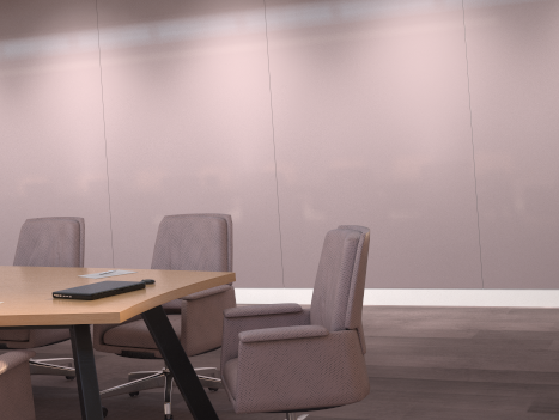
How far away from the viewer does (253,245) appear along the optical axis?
8555mm

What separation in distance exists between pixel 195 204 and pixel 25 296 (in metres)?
4.37

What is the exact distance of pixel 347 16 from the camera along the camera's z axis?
8.08 metres

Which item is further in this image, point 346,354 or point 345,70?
point 345,70

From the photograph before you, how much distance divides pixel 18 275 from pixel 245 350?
5.21ft

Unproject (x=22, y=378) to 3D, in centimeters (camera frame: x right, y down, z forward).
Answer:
(-94, 61, 387)

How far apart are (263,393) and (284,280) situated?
14.6 feet

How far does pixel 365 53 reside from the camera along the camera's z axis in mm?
8050

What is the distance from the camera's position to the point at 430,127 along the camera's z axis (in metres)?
7.92

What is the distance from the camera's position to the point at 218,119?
856 cm

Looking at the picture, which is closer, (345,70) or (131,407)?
(131,407)

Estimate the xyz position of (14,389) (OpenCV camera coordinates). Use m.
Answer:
(-0.95, 0.64, 3.81)

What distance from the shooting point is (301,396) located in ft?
13.3

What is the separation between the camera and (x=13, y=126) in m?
9.34

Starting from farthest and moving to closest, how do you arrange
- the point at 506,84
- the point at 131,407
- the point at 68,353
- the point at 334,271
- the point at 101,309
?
the point at 506,84 > the point at 68,353 > the point at 131,407 > the point at 334,271 > the point at 101,309

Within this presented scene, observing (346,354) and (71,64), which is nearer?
(346,354)

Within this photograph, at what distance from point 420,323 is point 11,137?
13.6 ft

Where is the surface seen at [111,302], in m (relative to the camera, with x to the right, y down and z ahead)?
(-0.64, 0.35, 4.08)

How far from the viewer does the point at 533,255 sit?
7730 mm

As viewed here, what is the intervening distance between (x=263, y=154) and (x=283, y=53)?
82 cm

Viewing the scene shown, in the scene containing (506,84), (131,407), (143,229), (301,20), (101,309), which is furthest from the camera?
(143,229)

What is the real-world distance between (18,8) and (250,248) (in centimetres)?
302

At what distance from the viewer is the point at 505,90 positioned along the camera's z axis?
25.2 ft
